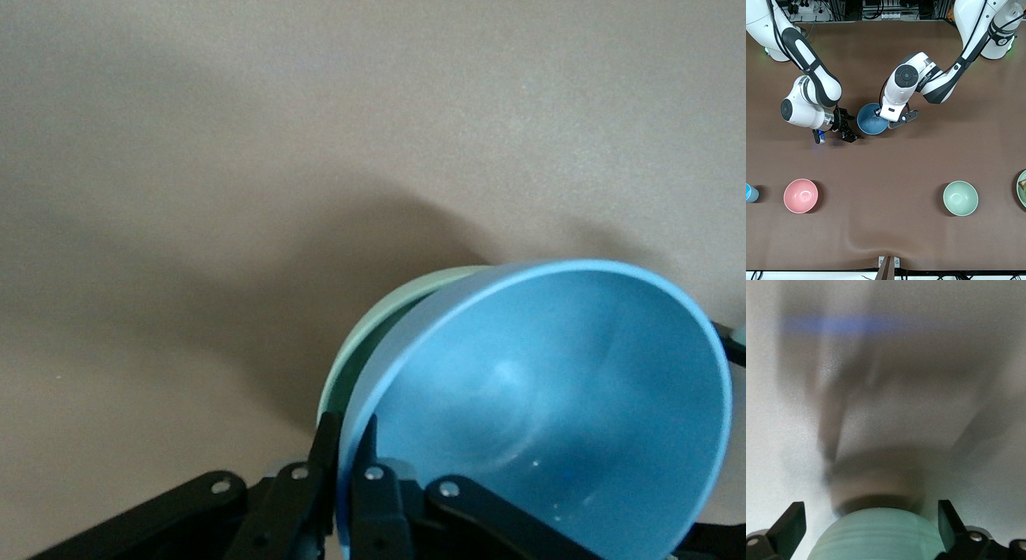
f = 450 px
Query: Between pixel (132, 424) and the sage-green bowl at (371, 326), how far is it? A rough figure will do.
Result: 149 mm
Query: Work out how far pixel (132, 424) is from the camera's viewpoint. A rough figure will do.
Result: 229 mm
Query: How much further from the camera does pixel (632, 211) appear to be than pixel (163, 113)? A rough figure will do.
Result: 32 mm
Query: In three-dimensional space, how far apart are pixel (410, 437) and pixel (167, 382)? A rough figure will do.
Result: 124 mm
Query: Estimate how far from the lens the sage-green bowl at (371, 326) is. A rough figure will do.
Result: 165 mm
Query: How far from the camera would you say pixel (116, 46) is? A rough figure will do.
Result: 170 mm
Query: Work out how far pixel (410, 437) is from the camera's viewpoint. A rough figure will do.
Result: 184 mm
Query: Give me the range from the camera to pixel (35, 155). A rough figure will do.
Result: 181 mm
